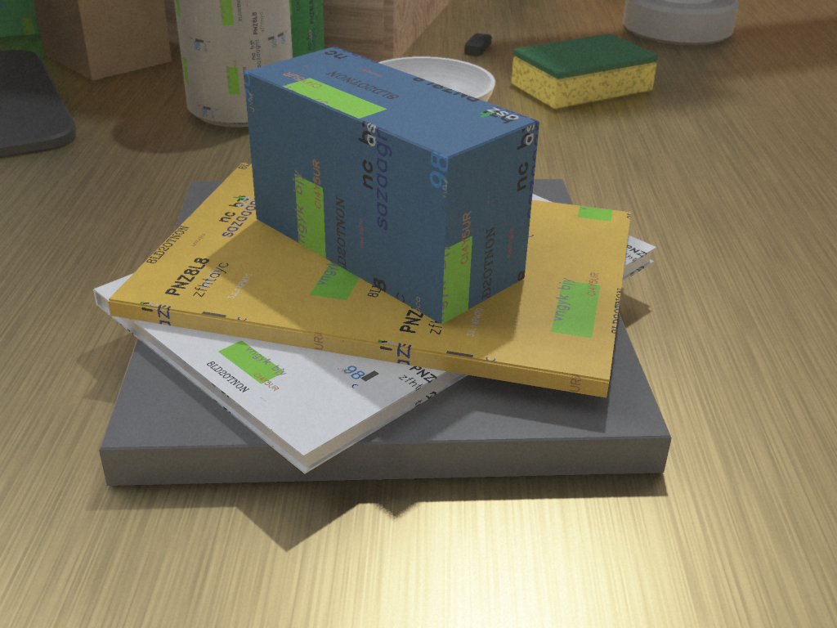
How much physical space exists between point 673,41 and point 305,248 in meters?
0.58

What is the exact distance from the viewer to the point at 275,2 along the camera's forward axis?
2.251 ft

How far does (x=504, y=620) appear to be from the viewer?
13.56 inches

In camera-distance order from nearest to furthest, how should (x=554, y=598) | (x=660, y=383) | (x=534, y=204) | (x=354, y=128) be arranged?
(x=554, y=598), (x=354, y=128), (x=660, y=383), (x=534, y=204)

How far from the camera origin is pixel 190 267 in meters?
0.47

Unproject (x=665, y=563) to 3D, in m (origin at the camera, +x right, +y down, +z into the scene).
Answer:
(0.098, 0.099, 0.368)

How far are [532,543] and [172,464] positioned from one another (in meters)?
0.15

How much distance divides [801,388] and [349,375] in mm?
227

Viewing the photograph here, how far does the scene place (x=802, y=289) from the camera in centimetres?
54.2

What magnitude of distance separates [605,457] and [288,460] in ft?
0.45

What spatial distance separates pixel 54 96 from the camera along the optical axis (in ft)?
2.44

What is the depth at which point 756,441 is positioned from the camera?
430mm

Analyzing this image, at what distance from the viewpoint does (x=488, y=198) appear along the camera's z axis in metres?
0.42

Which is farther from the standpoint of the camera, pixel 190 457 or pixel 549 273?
pixel 549 273

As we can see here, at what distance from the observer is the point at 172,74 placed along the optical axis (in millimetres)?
823

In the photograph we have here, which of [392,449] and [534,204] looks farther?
[534,204]

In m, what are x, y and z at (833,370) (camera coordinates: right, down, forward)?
(0.212, 0.029, 0.477)
